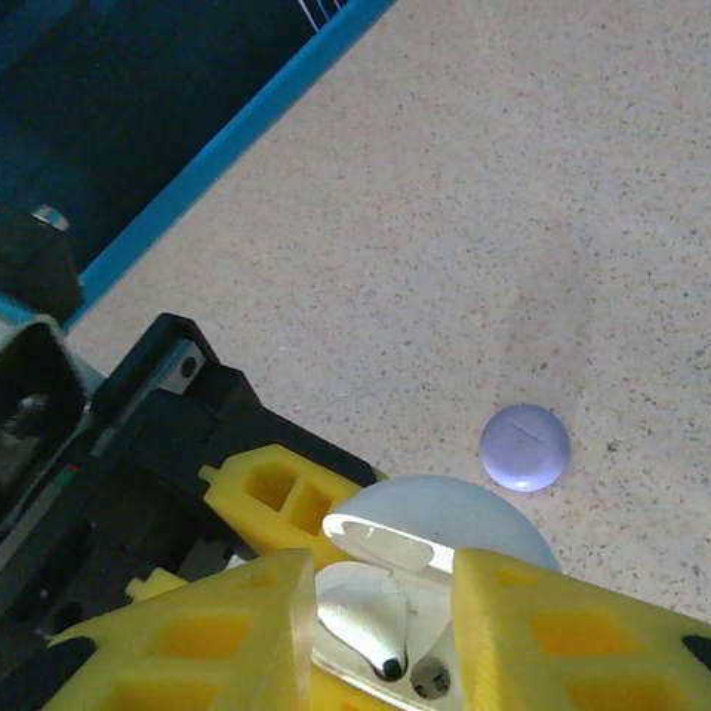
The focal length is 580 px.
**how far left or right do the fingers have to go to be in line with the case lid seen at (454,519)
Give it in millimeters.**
right by 13 mm

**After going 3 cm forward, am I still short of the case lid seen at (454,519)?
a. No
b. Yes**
a.

